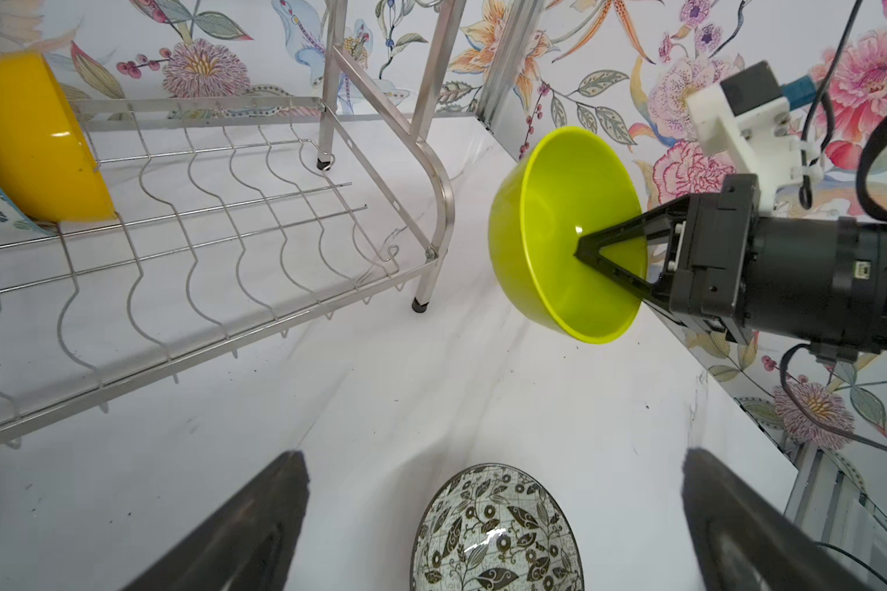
Of the right or left border of the picture, which does the dish rack located at (241, 246) sit nearer to?
left

Would a gripper nudging the dish rack located at (241, 246) straight to the image's closest side edge push it right or left?
left

